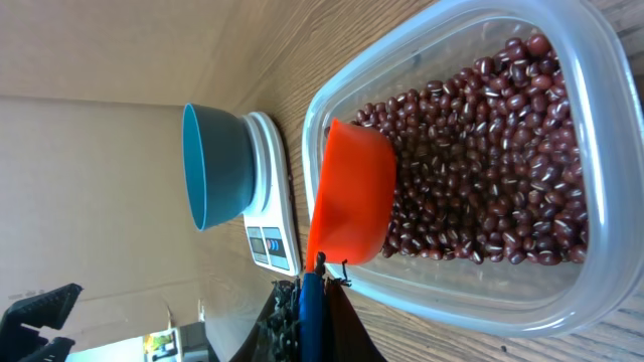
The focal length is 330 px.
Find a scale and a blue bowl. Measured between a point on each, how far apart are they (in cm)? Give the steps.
Scale: at (272, 235), depth ≈ 42.9 cm
Blue bowl: at (217, 149), depth ≈ 36.7 cm
Offset in the image plane ≈ 12.0 cm
Depth offset = 42.9 - 36.7 = 6.2 cm
Total distance = √(offset in the image plane² + depth offset²) = √(12.0² + 6.2²) = 13.5 cm
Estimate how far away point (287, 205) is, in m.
0.399
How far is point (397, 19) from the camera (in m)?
0.235
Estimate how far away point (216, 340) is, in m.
0.950
